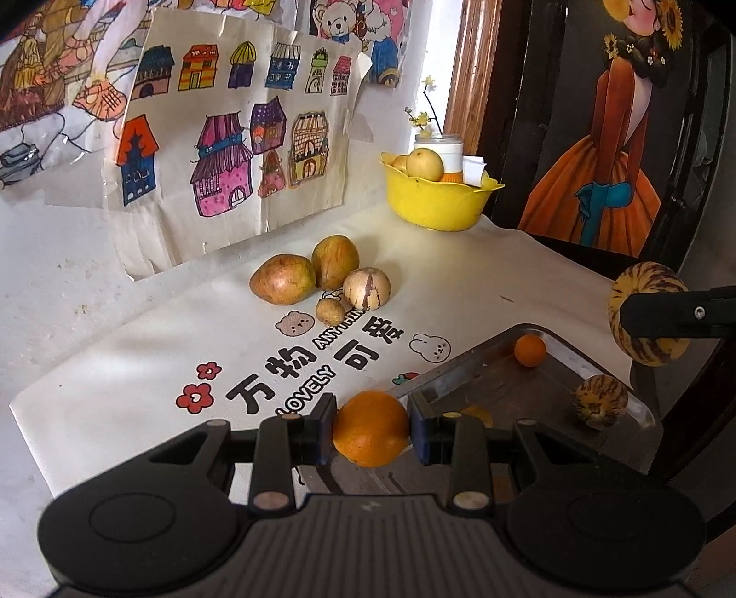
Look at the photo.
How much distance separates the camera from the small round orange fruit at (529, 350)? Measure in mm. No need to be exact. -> 311 millimeters
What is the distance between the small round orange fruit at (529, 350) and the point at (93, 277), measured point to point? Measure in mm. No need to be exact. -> 430 millimeters
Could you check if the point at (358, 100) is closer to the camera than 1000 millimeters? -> yep
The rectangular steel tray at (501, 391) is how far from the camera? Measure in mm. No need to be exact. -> 291 millimeters
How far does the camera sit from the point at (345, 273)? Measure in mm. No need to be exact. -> 366 millimeters
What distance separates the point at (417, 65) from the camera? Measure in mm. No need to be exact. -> 528 millimeters
